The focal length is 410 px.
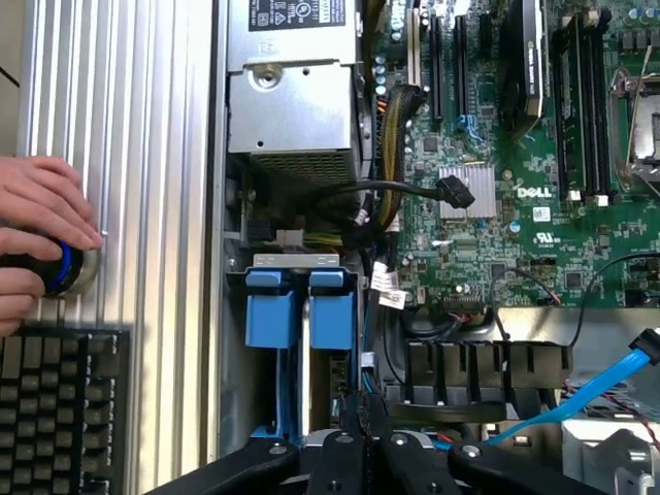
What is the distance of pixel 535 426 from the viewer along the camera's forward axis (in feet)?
0.798

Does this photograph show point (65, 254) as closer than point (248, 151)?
No

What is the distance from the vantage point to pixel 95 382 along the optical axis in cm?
35.1

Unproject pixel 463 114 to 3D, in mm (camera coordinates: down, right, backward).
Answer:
(-112, 110, -330)

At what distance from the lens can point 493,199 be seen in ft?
1.059

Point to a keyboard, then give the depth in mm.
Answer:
(57, 407), 346 mm

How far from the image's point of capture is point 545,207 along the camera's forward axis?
33.0 cm

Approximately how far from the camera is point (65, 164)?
1.225 ft

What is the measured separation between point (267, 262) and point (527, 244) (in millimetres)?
228

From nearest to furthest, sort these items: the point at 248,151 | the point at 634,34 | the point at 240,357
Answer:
1. the point at 248,151
2. the point at 240,357
3. the point at 634,34

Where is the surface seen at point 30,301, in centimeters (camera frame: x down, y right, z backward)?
(4.0, -24.2, -32.5)

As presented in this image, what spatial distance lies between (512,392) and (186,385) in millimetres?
278

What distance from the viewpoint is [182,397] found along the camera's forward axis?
374 mm

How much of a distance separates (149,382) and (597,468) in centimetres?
35.2

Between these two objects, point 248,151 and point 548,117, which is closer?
point 248,151

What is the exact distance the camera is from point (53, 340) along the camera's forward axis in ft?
1.151

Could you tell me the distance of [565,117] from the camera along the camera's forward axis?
12.60 inches
